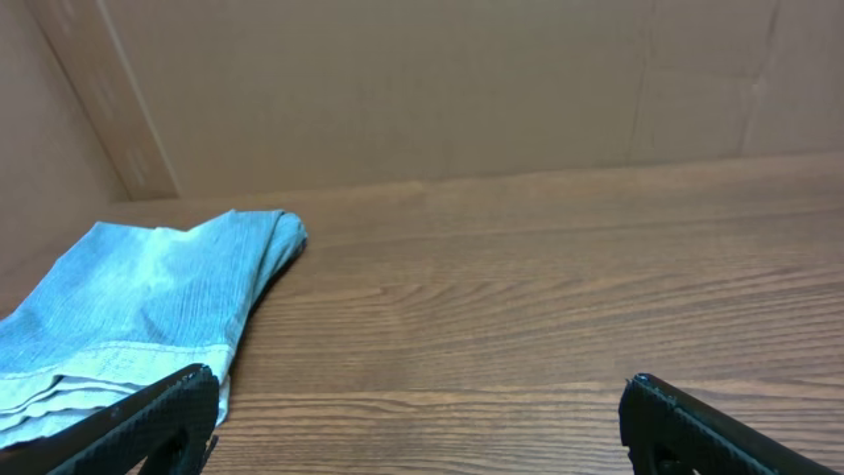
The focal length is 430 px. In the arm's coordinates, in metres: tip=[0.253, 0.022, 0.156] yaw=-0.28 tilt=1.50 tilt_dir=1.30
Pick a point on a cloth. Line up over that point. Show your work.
Cloth: pixel (180, 312)
Going straight down, the gripper lands: below the image
Gap right in the image: about -0.206 m
Gap up in the image: about 0.197 m
Image right, in the arm's axes = (cos(yaw), sin(yaw)) = (cos(-0.28), sin(-0.28)) = (0.961, -0.276)
Image up, in the arm's axes = (-sin(yaw), cos(yaw)) = (0.276, 0.961)
Move = gap right * image right + gap up * image up = -0.206 * (0.961, -0.276) + 0.197 * (0.276, 0.961) = (-0.144, 0.246) m
Target = tip + move = (0.253, 0.022) + (-0.144, 0.246) = (0.109, 0.268) m
Distance to move = sqrt((-0.144)^2 + 0.246^2) = 0.285 m
Lined up to begin with (within 0.02 m)? 0.285 >= 0.02, so no
